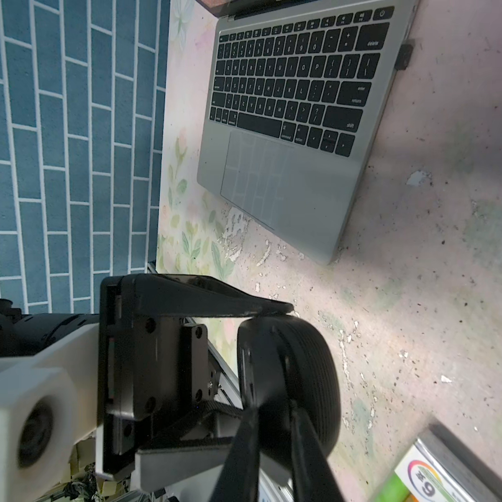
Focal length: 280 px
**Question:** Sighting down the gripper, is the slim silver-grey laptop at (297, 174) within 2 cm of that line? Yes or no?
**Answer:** No

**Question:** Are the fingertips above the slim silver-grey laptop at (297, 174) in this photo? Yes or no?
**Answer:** No.

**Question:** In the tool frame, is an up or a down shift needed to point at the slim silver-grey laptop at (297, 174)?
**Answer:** Up.

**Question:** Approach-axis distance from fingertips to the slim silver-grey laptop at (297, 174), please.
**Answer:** Approx. 24.1 cm.

